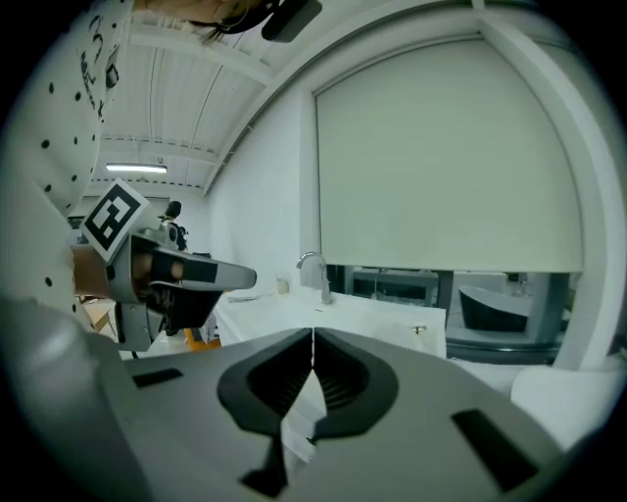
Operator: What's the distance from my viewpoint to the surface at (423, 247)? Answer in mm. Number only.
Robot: 608
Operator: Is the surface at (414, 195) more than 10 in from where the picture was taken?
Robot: yes
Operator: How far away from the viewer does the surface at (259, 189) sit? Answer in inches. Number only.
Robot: 50.7
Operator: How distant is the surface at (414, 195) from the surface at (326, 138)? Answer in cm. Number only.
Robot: 78.1
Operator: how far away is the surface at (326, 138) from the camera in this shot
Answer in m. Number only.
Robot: 0.954
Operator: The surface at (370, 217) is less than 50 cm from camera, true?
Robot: no
